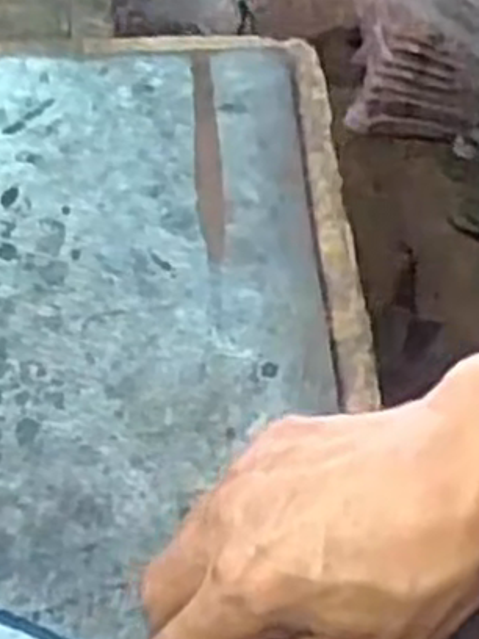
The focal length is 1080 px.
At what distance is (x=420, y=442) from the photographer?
330 millimetres

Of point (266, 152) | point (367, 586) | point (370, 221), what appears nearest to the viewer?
point (367, 586)

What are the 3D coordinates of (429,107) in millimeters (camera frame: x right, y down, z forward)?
(321, -360, 1843)

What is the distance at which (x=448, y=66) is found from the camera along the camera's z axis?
1.765 m

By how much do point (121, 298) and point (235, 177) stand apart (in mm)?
89

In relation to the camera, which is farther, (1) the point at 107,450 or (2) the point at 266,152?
(2) the point at 266,152

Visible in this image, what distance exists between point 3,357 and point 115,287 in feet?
0.202

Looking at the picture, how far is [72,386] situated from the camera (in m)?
0.472

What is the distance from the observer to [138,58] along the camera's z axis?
58.2cm

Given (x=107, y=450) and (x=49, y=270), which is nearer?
(x=107, y=450)

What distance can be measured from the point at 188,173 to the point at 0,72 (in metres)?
0.124

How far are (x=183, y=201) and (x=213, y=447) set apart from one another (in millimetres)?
133

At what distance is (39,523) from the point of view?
0.434 m

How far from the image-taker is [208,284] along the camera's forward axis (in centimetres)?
50.4

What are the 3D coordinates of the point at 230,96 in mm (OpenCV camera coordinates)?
(-5, -119, 573)

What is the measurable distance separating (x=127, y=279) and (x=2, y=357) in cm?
6.9

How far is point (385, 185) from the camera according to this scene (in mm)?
1856

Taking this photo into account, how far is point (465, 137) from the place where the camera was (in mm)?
1867

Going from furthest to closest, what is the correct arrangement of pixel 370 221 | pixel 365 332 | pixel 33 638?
pixel 370 221, pixel 365 332, pixel 33 638

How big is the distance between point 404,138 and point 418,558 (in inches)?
64.16

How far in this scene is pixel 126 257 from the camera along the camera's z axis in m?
0.511

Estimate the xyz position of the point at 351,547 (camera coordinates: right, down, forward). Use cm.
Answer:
(3.2, 6.6, 31.9)

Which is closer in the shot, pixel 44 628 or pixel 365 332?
pixel 44 628
